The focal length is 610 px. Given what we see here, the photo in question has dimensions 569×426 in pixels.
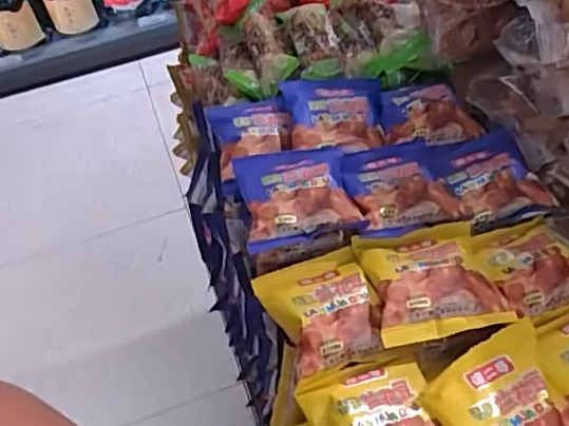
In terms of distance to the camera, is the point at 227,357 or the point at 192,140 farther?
the point at 227,357

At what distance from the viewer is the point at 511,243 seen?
444mm

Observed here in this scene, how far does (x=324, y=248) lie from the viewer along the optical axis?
1.465 feet

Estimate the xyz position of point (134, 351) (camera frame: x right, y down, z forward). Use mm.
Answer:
(-386, 357, 1567)

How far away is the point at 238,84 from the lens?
548 mm

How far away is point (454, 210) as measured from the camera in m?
0.448

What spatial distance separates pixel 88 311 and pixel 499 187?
1.398m

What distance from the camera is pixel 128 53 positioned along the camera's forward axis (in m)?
2.141

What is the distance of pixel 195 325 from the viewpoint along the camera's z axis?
1573mm

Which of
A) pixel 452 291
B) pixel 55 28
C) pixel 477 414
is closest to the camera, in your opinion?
pixel 477 414

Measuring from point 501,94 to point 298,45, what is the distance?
0.182 m

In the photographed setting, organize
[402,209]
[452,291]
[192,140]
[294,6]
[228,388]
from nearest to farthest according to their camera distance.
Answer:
[452,291], [402,209], [294,6], [192,140], [228,388]

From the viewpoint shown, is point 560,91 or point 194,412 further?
point 194,412

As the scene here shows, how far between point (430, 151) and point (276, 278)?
17.8 centimetres

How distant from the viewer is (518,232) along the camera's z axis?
0.448 m

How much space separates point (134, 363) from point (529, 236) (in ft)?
4.261

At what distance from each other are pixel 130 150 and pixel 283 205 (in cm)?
174.8

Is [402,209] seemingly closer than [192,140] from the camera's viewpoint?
Yes

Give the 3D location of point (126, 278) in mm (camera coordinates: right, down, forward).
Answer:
(-447, 186, 1718)

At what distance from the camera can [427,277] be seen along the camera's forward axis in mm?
395

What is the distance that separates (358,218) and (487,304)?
0.103 metres

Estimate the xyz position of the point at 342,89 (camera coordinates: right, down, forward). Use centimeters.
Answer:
(4.9, -10.5, 51.8)

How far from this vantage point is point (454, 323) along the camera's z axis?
38.6 cm
